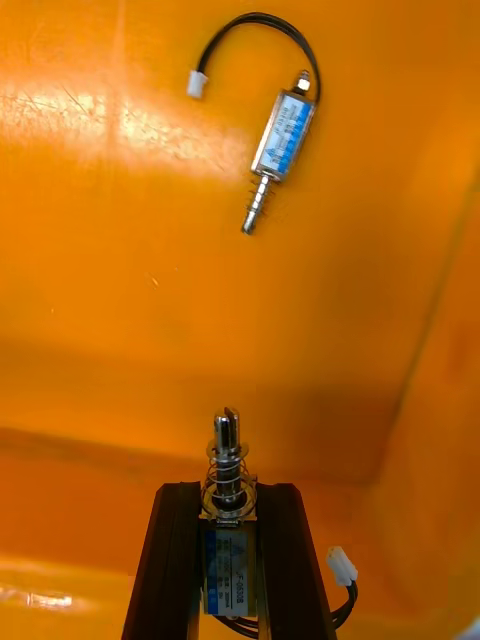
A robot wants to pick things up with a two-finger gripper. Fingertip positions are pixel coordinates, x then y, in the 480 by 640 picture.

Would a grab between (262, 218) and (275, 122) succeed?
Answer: No

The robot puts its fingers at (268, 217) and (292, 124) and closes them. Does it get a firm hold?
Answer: No

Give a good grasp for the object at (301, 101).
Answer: [[227, 151], [309, 186]]

